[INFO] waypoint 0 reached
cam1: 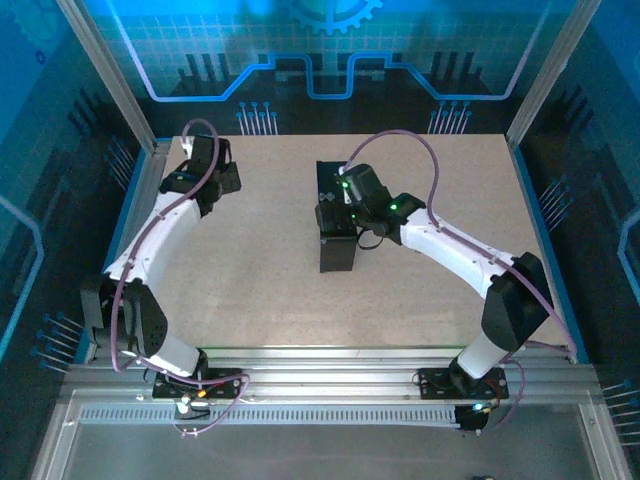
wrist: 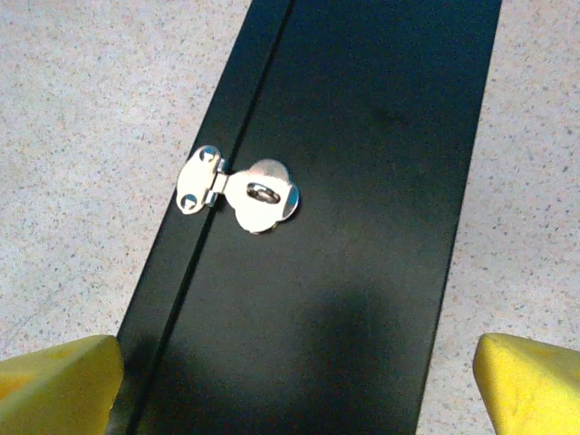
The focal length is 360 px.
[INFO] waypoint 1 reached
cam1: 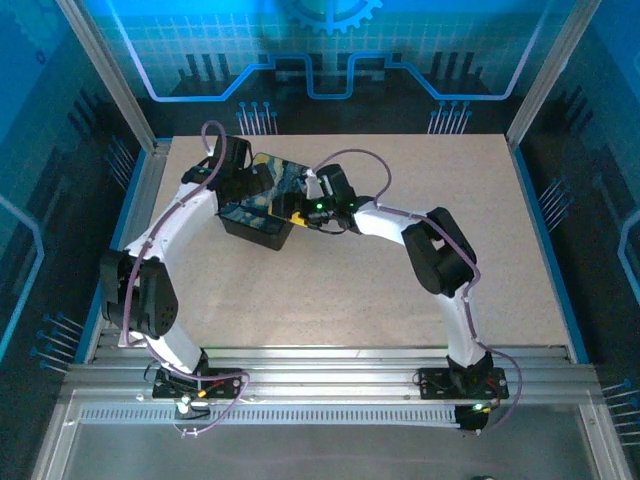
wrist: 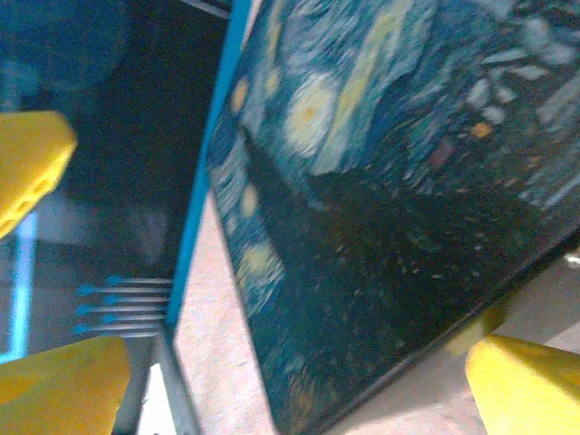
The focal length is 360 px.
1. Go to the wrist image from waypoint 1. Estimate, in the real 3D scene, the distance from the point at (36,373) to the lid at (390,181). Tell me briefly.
It's about 9.2 cm.
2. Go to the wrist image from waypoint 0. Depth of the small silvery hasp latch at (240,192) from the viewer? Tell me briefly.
Roughly 10.7 cm from the viewpoint.
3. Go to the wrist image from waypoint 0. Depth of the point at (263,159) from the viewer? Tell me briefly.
11.1 cm from the camera.
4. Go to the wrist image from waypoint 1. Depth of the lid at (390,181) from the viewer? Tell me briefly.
Close to 9.4 cm.
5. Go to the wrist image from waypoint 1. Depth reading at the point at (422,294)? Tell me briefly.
Looks like 8.2 cm.
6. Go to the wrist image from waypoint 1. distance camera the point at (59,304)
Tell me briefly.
About 54.7 cm from the camera.
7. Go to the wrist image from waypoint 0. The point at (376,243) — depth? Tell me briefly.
About 9.9 cm.
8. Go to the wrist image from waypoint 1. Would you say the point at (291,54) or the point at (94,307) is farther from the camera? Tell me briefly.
The point at (94,307) is the farther one.
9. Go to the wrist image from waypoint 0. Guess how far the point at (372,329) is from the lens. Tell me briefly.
9.3 cm.
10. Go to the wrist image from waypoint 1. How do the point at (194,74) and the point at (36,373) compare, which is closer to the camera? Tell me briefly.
Looks like the point at (36,373).
